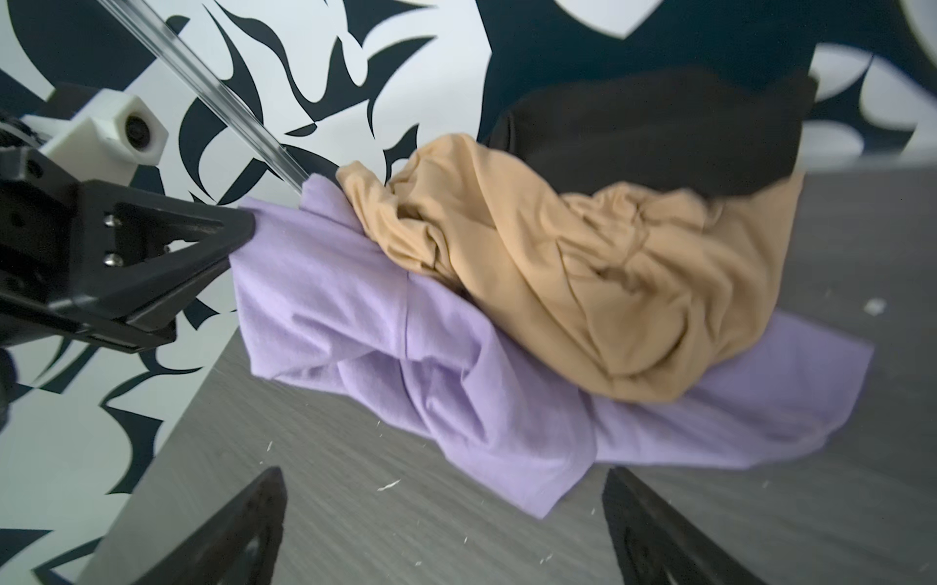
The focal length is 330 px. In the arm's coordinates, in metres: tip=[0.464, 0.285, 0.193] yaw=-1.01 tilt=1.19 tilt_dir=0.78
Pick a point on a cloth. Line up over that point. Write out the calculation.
Cloth: at (629, 281)
Going straight down, the gripper lands at: (572, 530)
Gap right in the image ≈ 0.080 m
Gap up in the image ≈ 0.121 m
Image right, in the arm's axes = (cos(yaw), sin(yaw)) = (cos(-1.01), sin(-1.01)) = (0.532, -0.847)
Image up, in the arm's axes = (-sin(yaw), cos(yaw)) = (0.847, 0.532)
Move = gap right · image right + gap up · image up = 0.080 · (0.532, -0.847) + 0.121 · (0.847, 0.532) = (0.145, -0.003) m
Target = tip + move = (0.464, 0.285) + (0.145, -0.003) = (0.609, 0.282) m
Length of the move = √(0.145² + (-0.003)²) = 0.145 m
Lined up to begin with (within 0.02 m)? 0.145 ≥ 0.02, so no
